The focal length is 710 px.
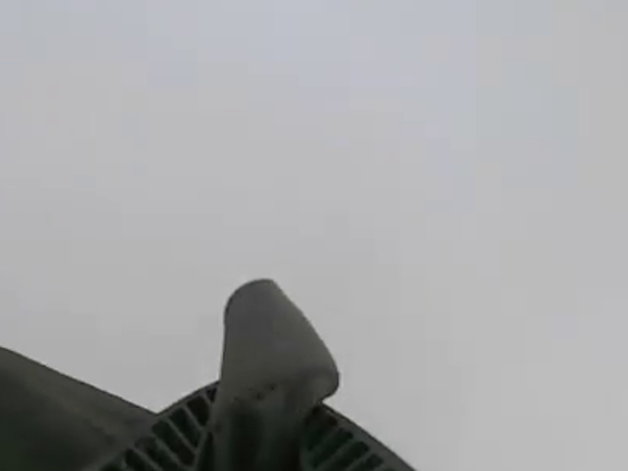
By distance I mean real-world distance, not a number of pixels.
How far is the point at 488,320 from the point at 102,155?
280mm

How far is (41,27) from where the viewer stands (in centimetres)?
47.3

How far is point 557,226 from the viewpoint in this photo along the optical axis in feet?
1.654

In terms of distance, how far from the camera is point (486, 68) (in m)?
0.513

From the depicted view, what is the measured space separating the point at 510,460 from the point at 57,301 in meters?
0.316

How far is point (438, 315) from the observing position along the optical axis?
482mm

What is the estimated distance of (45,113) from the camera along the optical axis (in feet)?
1.522

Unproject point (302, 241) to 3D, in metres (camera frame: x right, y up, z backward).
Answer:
(-0.007, -0.004, -0.474)

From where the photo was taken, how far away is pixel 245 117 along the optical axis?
0.481m

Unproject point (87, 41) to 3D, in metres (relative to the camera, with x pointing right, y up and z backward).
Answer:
(-0.148, 0.127, -0.475)

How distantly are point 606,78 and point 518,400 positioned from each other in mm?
243

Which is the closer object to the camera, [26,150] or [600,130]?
[26,150]

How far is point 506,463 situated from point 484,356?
74 millimetres

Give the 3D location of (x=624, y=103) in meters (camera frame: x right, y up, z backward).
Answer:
(0.226, 0.096, -0.526)

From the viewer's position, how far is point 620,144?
521 mm

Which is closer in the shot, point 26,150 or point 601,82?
point 26,150

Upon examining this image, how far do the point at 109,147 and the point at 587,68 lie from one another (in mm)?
342

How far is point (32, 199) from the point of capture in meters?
0.454

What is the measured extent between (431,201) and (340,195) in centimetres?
6.3

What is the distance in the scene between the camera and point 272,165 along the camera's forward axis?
1.569 feet
